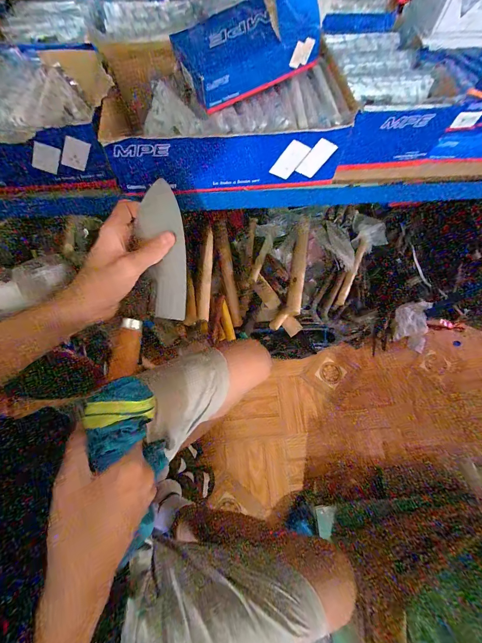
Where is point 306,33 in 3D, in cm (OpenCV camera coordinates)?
(7.4, -32.5, 32.1)

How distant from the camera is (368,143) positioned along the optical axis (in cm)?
37.6

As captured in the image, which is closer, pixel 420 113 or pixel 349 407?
pixel 420 113

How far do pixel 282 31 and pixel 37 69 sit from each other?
310mm

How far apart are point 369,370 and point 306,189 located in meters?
0.847

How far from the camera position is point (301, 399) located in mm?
1023

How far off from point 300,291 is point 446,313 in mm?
507

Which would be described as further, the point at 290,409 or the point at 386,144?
the point at 290,409

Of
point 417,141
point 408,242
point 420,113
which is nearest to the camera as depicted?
point 420,113

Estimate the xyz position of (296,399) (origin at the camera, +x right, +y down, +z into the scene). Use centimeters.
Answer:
(19.8, 28.2, 102.6)

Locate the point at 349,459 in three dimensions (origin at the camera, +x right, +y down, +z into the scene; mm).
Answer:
(349, 444, 919)

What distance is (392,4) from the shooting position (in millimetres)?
445

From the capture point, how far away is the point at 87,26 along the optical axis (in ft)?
1.299

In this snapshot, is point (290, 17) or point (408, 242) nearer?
point (290, 17)

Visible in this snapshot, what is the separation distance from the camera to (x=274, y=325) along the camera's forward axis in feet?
2.792

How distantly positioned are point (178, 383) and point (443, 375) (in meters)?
1.064

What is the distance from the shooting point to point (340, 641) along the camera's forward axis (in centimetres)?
63.6

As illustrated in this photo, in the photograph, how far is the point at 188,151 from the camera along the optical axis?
0.330 metres

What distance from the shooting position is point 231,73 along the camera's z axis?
0.358 meters

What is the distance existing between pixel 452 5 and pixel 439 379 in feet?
3.503

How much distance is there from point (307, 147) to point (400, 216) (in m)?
0.711

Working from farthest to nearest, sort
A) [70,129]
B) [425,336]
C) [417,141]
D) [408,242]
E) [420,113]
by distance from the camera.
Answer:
1. [425,336]
2. [408,242]
3. [417,141]
4. [420,113]
5. [70,129]

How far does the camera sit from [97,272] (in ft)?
0.946
